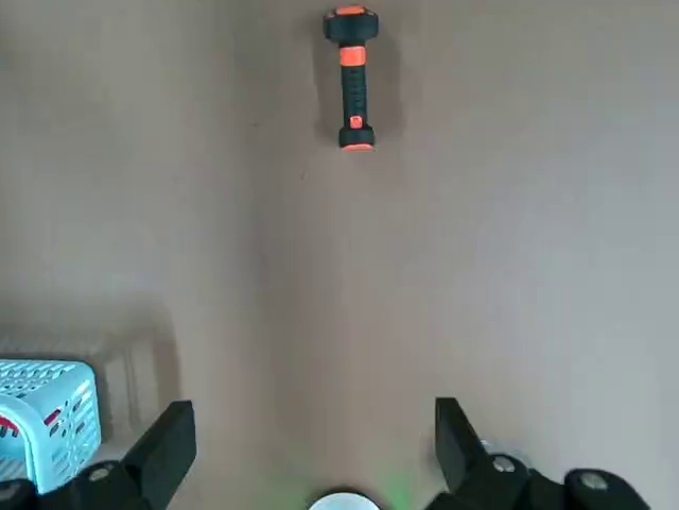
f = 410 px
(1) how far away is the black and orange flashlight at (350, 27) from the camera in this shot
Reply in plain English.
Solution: Around 48.8 cm.
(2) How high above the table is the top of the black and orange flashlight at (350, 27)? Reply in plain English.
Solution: It reaches 8.4 cm.
